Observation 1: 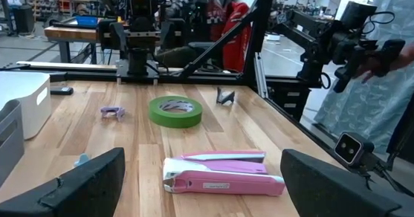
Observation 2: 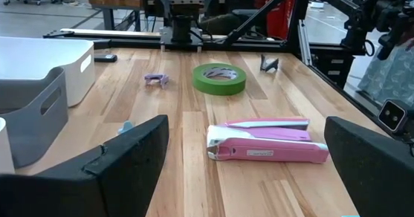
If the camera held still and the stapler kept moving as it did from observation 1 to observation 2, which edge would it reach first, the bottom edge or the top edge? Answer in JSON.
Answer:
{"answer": "the top edge"}
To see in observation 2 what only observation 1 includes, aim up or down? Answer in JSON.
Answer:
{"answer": "up"}
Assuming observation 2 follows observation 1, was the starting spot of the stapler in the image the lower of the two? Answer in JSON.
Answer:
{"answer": "yes"}
